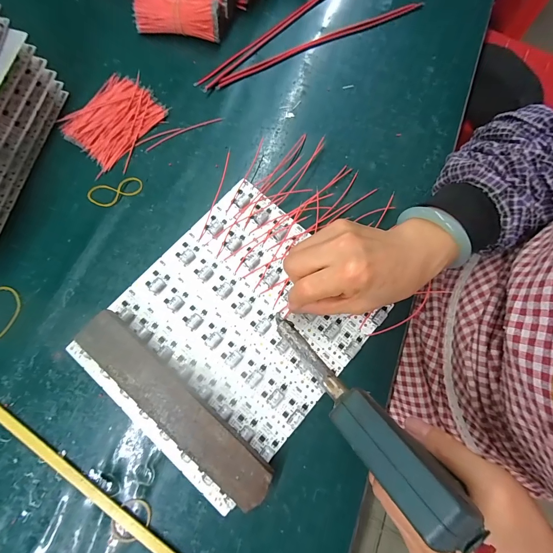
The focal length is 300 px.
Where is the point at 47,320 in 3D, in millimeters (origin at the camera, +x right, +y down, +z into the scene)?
(-217, 41, 287)

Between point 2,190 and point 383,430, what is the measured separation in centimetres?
40.0

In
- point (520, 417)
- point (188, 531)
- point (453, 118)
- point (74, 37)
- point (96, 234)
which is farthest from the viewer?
point (74, 37)

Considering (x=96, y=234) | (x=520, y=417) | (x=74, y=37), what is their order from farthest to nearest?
1. (x=74, y=37)
2. (x=96, y=234)
3. (x=520, y=417)

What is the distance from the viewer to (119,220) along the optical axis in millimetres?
314

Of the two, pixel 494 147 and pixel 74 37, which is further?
pixel 74 37

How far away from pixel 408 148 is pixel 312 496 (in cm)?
36.6

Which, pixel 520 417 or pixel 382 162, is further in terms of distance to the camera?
pixel 382 162

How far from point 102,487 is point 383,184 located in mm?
392

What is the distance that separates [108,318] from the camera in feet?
0.869

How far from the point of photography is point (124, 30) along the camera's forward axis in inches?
14.89

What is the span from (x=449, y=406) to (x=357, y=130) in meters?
0.323

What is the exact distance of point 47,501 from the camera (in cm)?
25.3

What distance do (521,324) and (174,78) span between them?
0.426 m

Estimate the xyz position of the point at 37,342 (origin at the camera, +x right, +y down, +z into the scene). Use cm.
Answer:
(-22.3, 6.1, 28.2)

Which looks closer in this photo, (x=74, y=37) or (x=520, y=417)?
(x=520, y=417)

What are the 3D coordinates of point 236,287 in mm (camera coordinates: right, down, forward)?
(-39, 10, 299)

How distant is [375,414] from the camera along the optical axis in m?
0.180

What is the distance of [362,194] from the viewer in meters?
0.329

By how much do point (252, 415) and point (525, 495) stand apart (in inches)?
7.63

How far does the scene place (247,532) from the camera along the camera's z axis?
0.252 meters

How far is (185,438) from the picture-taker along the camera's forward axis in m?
0.243

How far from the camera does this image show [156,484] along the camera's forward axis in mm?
257
